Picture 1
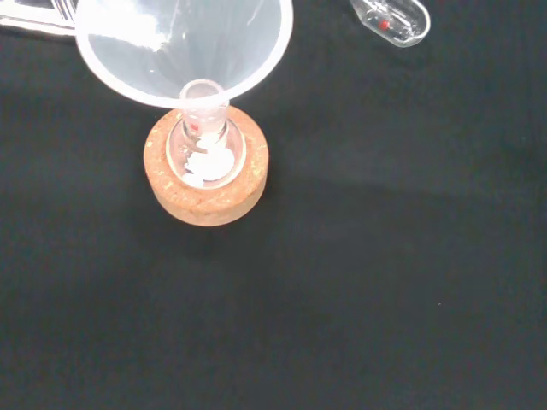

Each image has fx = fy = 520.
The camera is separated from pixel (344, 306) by 33.3 centimetres.
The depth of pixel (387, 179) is 36.9 centimetres.
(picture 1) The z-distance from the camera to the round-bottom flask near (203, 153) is 31.0 centimetres.
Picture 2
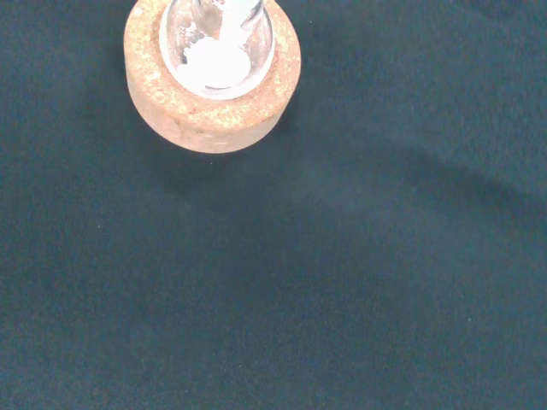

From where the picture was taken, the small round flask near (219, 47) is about 21.6 centimetres away.
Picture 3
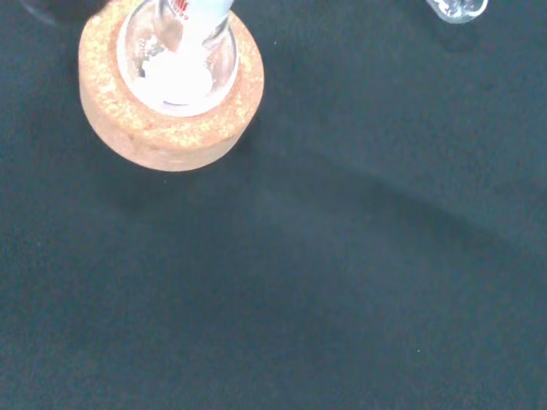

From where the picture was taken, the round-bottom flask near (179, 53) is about 20.3 centimetres away.
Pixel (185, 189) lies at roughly 24.1 centimetres from the camera.
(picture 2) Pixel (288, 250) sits 24.6 centimetres from the camera.
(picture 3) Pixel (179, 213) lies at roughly 23.6 centimetres from the camera.
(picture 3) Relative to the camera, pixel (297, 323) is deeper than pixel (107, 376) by 3.3 centimetres.
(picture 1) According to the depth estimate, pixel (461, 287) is 34.5 centimetres from the camera.
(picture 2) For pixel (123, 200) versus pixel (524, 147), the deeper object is pixel (524, 147).
